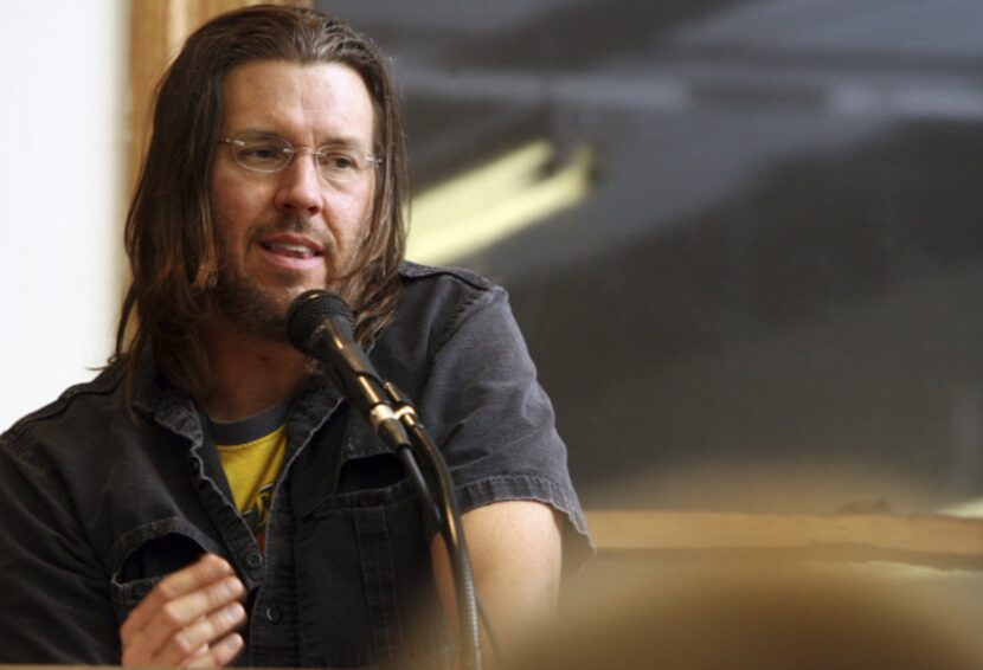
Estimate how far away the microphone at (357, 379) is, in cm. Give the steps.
Opposite edges: (287, 315), (411, 444)
True size across the view ~ 13.9 cm
Size in the image = sqrt((411 - 287)**2 + (444 - 315)**2) = 179 px
Focal length ~ 8750 px
Distance from the camera = focal length * true size / size in the image = 8750 * 13.9 / 179 = 679.5 cm
